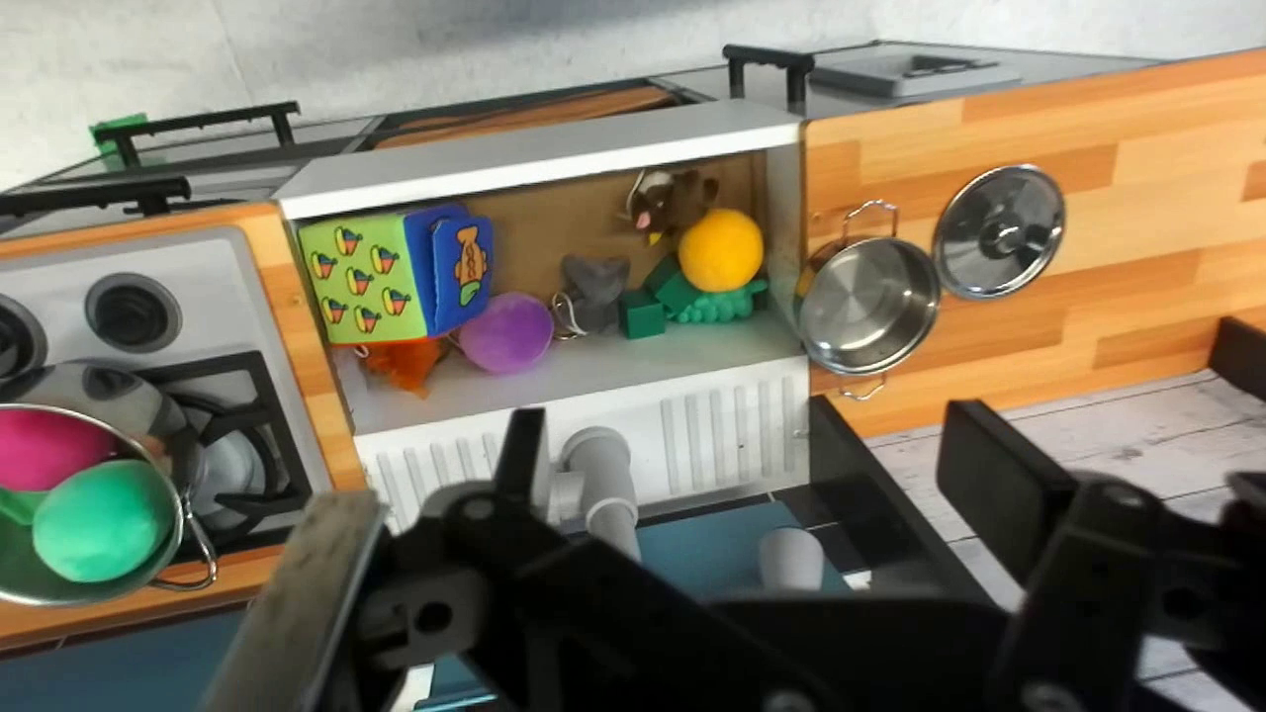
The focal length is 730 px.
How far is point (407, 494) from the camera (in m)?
0.505
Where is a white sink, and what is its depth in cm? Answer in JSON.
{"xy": [732, 429], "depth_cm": 53.3}
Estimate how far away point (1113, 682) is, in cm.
7.3
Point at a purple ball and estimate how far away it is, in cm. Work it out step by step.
Position in the image: (506, 334)
Endpoints: (477, 366), (542, 301)
Size in the image = √((542 − 477)² + (366 − 301)²) = 92 px
Physical size ≈ 6.8 cm
Depth = focal length × physical size / size in the image = 730 × 6.8 / 92 = 54.0 cm
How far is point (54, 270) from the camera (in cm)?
40.1
